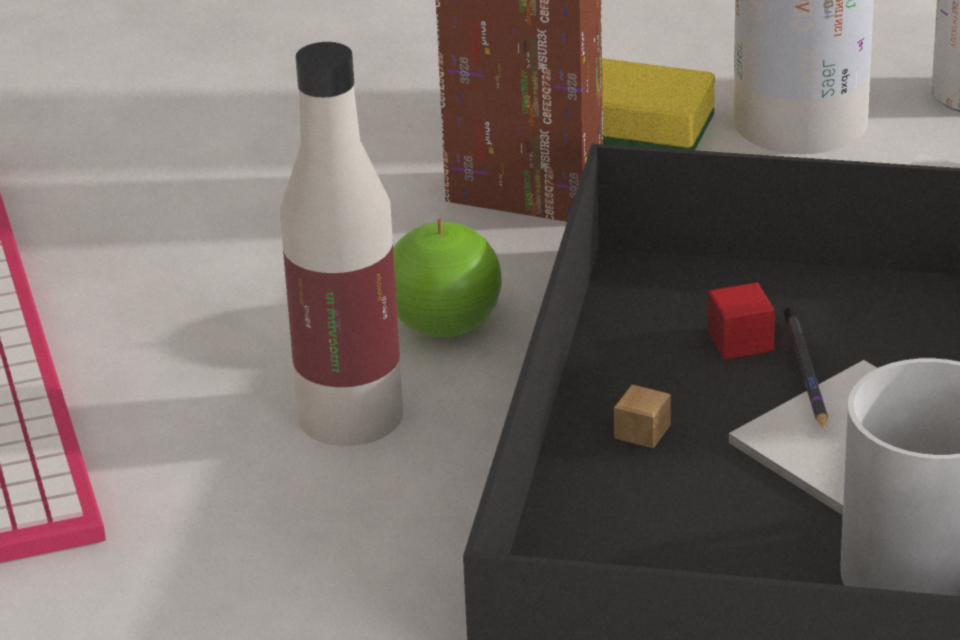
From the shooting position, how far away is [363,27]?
2.014 meters

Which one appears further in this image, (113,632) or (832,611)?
(113,632)

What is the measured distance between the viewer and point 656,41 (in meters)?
1.982

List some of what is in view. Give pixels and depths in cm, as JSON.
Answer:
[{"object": "bottle", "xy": [339, 264], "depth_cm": 153.5}, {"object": "cube", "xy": [642, 416], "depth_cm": 157.4}]

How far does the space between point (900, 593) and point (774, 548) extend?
15.4 cm

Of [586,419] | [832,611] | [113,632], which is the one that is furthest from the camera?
[586,419]

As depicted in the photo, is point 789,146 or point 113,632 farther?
point 789,146

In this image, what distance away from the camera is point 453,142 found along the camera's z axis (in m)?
1.787

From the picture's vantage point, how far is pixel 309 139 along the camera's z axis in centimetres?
151.2

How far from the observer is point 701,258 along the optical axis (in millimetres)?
1744

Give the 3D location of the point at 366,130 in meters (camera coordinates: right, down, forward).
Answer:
(-0.075, -0.125, 1.894)

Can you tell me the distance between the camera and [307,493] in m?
1.566

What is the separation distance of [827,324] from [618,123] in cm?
24.4

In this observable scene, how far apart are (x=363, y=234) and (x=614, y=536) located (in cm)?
20.9

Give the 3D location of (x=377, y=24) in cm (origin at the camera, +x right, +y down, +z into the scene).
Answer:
(-7.2, -20.8, 201.7)

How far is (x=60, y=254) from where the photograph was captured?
1779mm

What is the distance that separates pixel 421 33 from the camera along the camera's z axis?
6.573ft

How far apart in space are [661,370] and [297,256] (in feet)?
0.776
